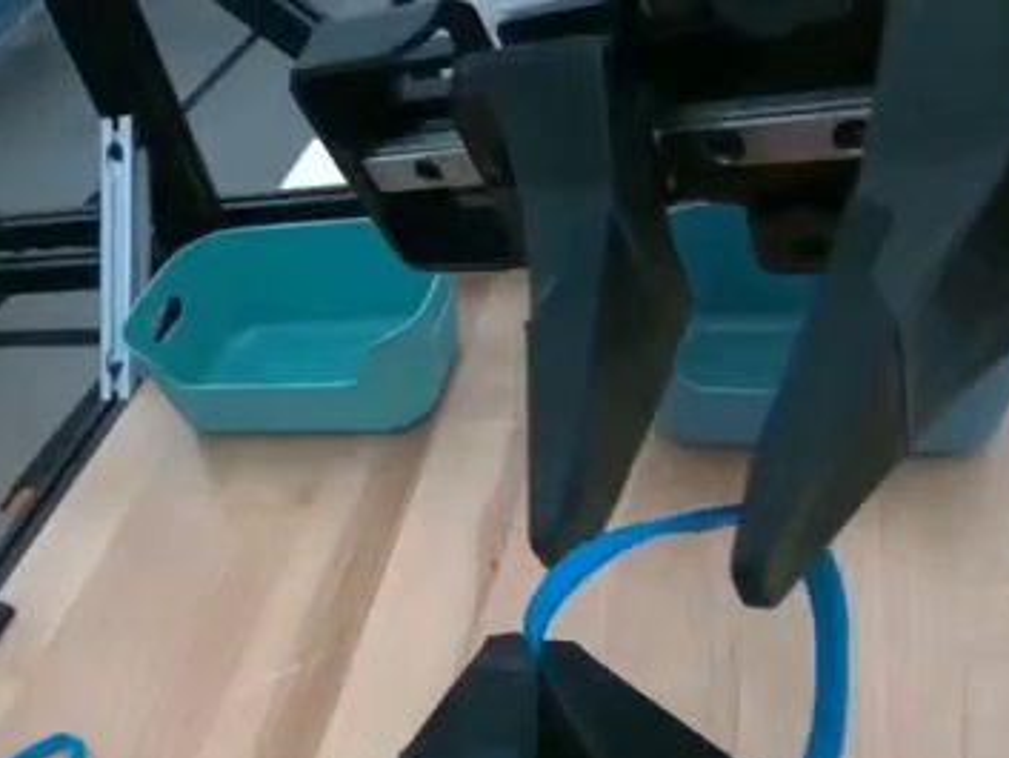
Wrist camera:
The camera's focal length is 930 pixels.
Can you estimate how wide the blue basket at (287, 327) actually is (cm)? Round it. roughly 16 cm
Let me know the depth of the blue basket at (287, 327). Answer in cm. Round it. That's 50 cm.
